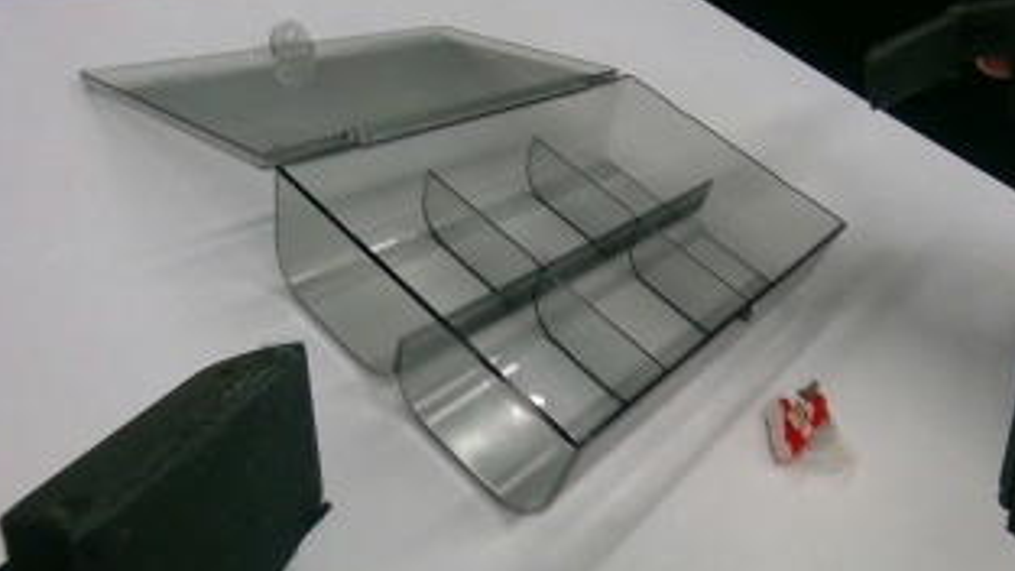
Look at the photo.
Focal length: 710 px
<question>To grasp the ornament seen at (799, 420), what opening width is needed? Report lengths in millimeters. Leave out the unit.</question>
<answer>23</answer>
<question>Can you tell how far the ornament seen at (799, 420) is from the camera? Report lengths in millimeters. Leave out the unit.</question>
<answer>249</answer>
